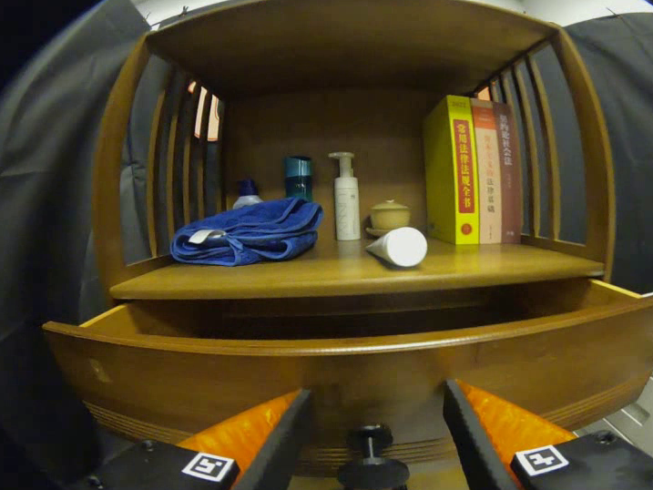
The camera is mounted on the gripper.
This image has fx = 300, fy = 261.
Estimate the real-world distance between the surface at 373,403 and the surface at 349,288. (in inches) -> 5.0
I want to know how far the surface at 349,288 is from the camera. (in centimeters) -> 25.3
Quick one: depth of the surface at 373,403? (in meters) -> 0.138
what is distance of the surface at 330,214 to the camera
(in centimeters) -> 61.5
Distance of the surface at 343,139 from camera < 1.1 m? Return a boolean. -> True
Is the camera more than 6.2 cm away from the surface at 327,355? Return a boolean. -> True
